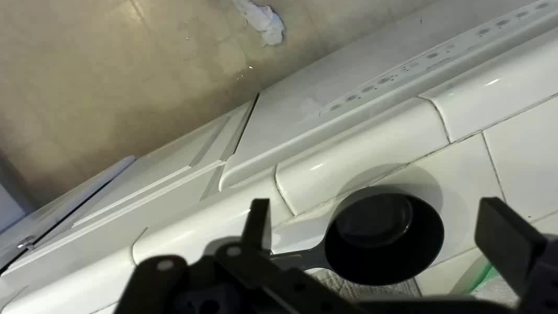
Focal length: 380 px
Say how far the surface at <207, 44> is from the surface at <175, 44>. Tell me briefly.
It's about 0.3 ft.
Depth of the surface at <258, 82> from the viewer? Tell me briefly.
Looks like 4.2 ft.
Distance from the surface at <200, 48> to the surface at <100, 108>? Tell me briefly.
1.3 ft or so.
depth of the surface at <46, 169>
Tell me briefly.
Around 4.6 ft.
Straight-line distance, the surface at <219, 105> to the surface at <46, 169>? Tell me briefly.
I get 2.1 ft.
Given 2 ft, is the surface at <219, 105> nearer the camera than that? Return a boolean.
False
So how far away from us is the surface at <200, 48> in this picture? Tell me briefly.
Somewhere near 4.1 ft.
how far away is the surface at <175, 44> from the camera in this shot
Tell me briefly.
Somewhere near 4.1 ft.
